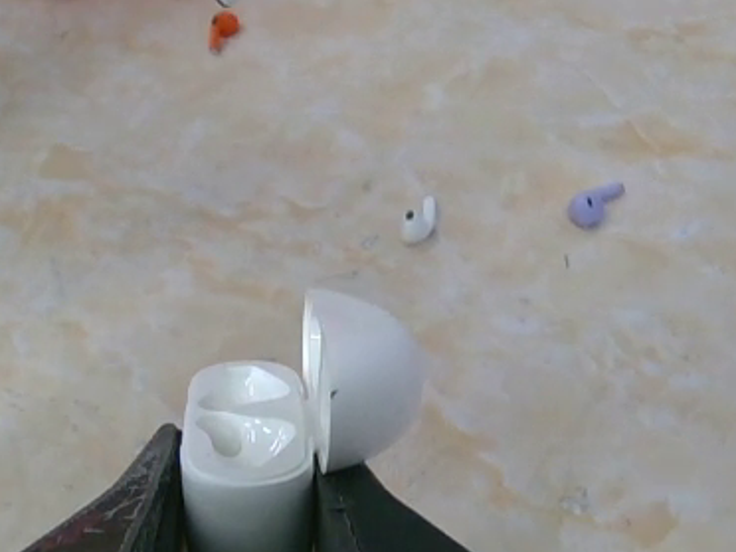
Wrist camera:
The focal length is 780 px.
**Question:** Checking: how far is the spot at pixel (8, 412) from my camera right now?
**Answer:** approximately 32.9 cm

**Question:** Give me the range from the camera to the spot at pixel (606, 232).
**Answer:** approximately 37.7 cm

**Question:** The spot at pixel (88, 279): more than 20 cm from the lens or not? Answer yes or no.
**Answer:** yes

